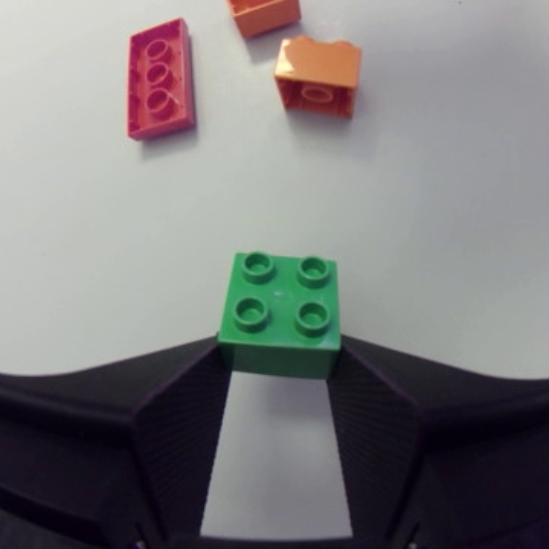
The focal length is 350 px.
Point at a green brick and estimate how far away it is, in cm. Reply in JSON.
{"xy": [279, 340], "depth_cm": 9.3}
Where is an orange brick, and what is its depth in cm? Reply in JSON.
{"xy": [316, 69], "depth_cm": 11.6}
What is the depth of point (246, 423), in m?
0.146
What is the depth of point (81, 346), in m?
0.161
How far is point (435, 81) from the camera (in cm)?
13.8
